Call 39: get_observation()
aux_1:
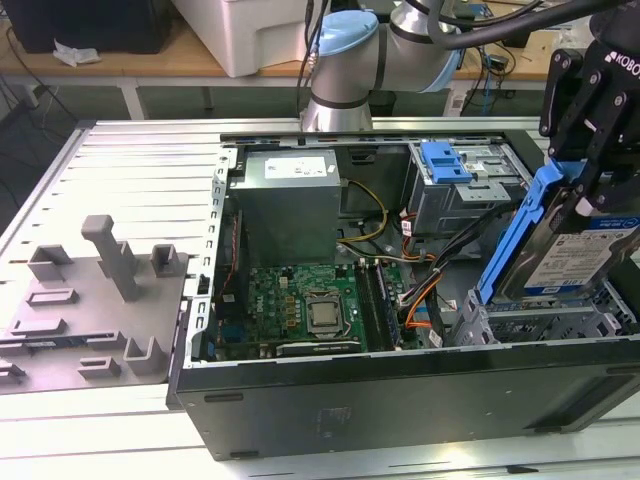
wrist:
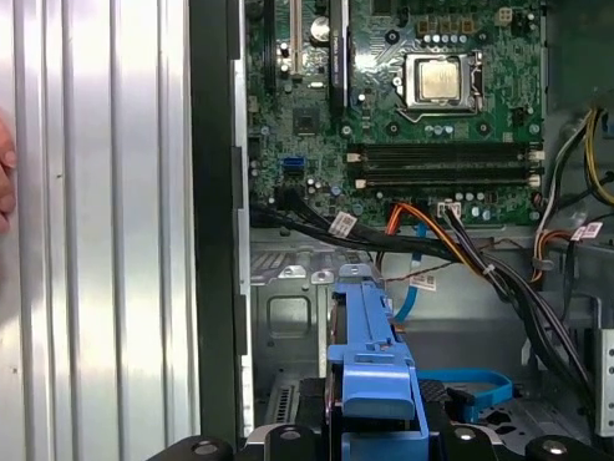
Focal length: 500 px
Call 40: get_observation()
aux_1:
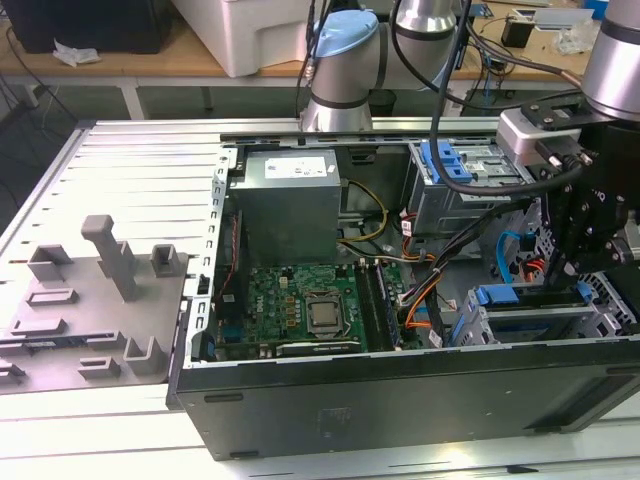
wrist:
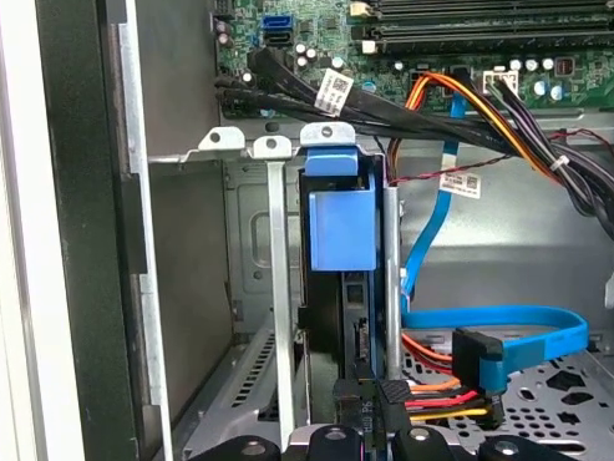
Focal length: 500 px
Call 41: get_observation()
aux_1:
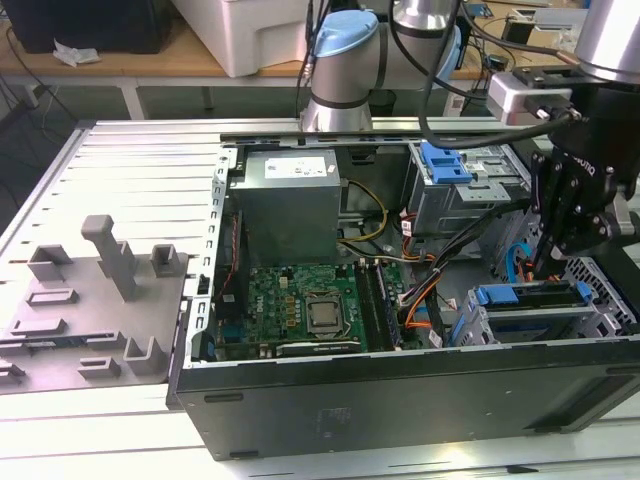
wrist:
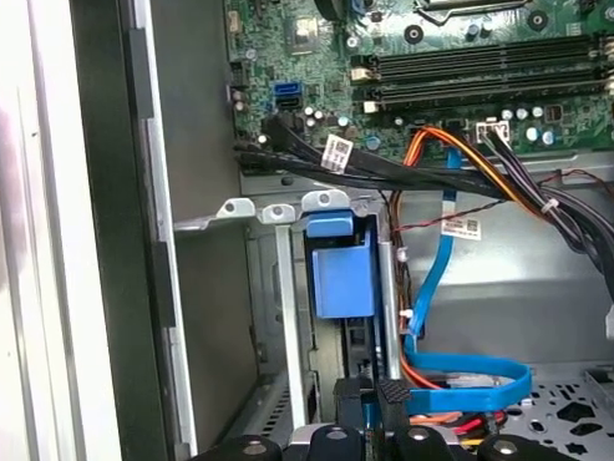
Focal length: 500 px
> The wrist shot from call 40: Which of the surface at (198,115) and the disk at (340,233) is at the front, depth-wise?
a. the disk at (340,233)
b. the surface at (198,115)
a. the disk at (340,233)
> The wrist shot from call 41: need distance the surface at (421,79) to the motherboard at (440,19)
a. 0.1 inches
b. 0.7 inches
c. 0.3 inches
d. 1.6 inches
d. 1.6 inches
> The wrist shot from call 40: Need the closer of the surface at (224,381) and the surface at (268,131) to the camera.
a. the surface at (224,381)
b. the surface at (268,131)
a. the surface at (224,381)
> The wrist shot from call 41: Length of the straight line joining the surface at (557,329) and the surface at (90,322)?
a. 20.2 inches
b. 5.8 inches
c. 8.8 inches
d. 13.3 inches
d. 13.3 inches
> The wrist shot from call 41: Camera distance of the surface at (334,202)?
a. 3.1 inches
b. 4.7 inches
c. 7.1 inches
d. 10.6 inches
c. 7.1 inches
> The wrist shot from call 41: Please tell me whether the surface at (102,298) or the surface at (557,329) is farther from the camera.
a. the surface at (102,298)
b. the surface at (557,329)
b. the surface at (557,329)
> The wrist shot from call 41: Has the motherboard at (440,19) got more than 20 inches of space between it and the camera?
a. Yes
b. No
b. No
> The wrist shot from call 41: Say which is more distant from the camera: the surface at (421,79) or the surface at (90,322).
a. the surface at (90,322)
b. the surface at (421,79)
a. the surface at (90,322)
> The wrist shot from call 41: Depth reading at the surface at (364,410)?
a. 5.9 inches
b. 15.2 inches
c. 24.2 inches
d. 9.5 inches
a. 5.9 inches
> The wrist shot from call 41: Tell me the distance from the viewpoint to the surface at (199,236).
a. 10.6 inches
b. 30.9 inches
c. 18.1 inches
a. 10.6 inches
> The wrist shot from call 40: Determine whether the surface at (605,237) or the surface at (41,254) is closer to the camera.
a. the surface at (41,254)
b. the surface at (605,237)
b. the surface at (605,237)
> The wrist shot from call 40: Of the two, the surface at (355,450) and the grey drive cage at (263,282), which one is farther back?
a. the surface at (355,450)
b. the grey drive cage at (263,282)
b. the grey drive cage at (263,282)
